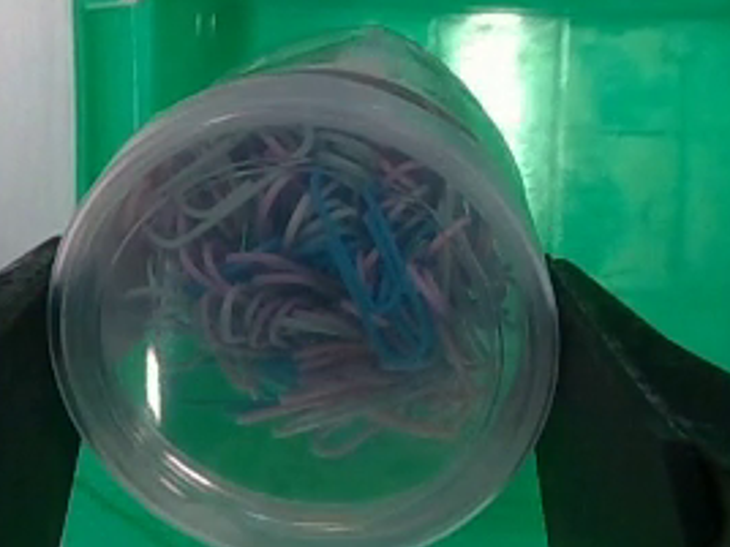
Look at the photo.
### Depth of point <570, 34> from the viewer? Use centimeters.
25.9cm

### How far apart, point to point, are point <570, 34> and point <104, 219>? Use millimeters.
165mm

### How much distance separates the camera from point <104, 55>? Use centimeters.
22.0cm

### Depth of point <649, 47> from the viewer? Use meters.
0.261m

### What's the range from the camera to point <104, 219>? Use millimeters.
126mm

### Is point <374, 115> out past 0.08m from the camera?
Yes

